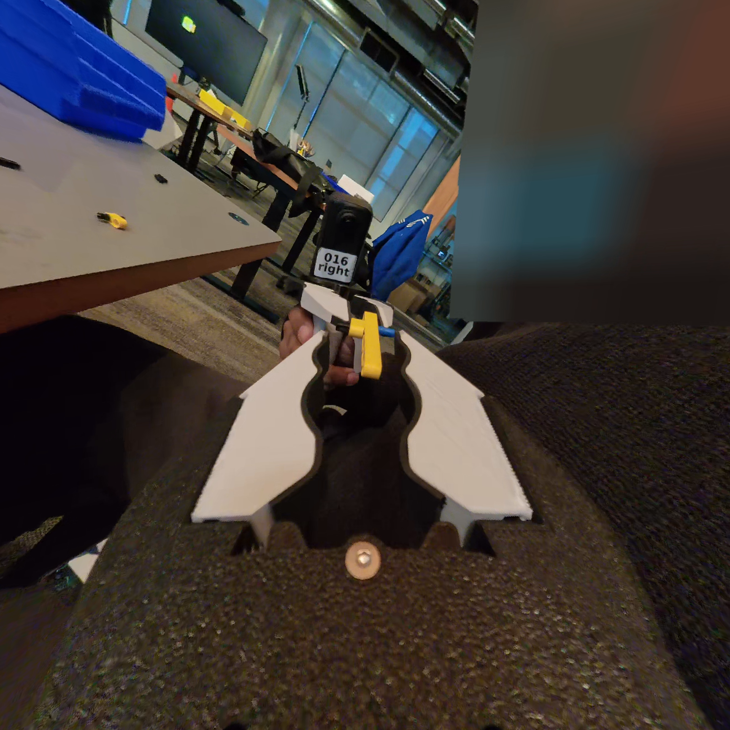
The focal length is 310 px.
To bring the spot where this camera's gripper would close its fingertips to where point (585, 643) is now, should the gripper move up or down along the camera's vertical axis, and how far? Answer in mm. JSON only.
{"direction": "down", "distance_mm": 54}

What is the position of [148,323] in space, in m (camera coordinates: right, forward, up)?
(-0.894, 1.265, 0.170)

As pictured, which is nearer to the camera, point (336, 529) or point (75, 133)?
point (336, 529)

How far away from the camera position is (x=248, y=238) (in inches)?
18.31

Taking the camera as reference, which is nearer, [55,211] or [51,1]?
[55,211]

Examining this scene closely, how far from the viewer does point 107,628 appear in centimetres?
4.7

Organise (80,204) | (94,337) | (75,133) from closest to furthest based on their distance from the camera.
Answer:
(80,204), (94,337), (75,133)

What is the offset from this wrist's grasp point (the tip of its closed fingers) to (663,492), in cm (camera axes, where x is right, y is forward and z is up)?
(12.4, -2.5, -6.7)

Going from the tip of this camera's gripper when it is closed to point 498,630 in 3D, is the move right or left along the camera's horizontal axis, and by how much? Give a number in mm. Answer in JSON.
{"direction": "right", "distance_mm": 19}

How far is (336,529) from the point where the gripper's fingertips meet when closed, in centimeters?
16.5

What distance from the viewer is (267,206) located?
453.0 cm

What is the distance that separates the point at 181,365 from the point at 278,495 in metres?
0.37

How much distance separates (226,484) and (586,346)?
0.21 metres

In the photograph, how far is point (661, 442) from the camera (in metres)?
0.14

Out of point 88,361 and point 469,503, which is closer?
point 469,503

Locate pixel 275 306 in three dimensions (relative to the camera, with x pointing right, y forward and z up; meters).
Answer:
(-0.623, 2.130, 0.409)

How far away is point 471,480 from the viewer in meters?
0.07

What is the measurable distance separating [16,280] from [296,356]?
0.17 metres

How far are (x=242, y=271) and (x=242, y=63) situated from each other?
494.6 centimetres

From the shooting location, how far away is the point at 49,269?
7.25 inches

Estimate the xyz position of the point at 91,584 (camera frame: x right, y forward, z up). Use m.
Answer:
(-0.047, 0.052, -0.038)

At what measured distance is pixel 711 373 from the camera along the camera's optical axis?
13.8cm

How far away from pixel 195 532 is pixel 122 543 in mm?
13

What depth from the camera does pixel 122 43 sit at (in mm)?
4878

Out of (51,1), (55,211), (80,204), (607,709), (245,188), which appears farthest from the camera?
(245,188)

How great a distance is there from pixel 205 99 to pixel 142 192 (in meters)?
4.22

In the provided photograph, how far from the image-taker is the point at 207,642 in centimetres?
4.3
